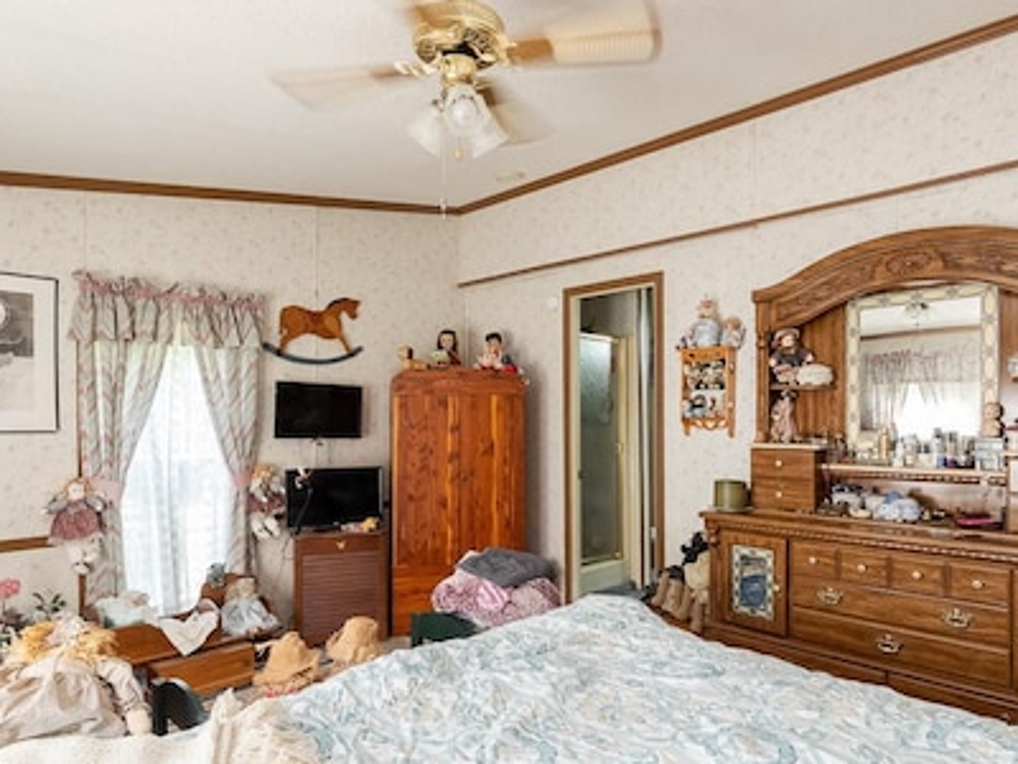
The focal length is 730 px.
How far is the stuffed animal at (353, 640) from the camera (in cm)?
366.1
